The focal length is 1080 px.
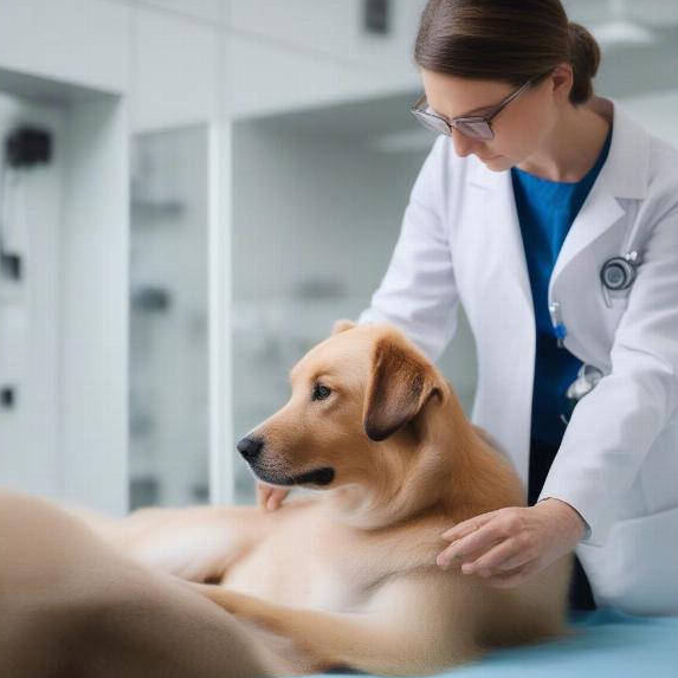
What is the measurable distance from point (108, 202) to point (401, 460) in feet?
7.69

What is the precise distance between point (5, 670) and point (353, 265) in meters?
2.73

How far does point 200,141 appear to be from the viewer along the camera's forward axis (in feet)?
11.6

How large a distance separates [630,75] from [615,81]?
0.04 meters

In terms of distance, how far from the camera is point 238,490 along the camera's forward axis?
355 centimetres

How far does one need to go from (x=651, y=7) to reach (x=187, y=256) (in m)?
1.64

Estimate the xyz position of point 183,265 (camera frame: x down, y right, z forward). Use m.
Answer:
(-0.24, -0.52, 3.61)

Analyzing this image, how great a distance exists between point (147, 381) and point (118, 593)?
257cm

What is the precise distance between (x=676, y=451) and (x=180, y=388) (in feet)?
7.62

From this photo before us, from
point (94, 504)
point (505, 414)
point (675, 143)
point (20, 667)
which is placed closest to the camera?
point (20, 667)

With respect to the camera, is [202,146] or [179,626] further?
[202,146]

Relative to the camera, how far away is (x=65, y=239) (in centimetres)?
345

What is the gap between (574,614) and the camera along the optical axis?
59.8 inches

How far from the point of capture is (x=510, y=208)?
1506mm

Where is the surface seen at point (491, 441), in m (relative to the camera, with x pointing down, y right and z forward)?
(0.13, 0.20, 1.42)

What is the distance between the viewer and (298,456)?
1272mm

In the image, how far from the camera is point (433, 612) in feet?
3.85

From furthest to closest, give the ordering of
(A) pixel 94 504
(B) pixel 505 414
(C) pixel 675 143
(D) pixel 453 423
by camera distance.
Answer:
(A) pixel 94 504 > (C) pixel 675 143 > (B) pixel 505 414 > (D) pixel 453 423

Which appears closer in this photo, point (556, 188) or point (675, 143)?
point (556, 188)

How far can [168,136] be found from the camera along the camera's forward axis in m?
3.54

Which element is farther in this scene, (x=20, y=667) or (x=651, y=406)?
(x=651, y=406)

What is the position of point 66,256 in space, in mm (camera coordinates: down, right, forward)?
(-263, -865, 3442)

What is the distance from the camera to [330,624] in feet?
3.71
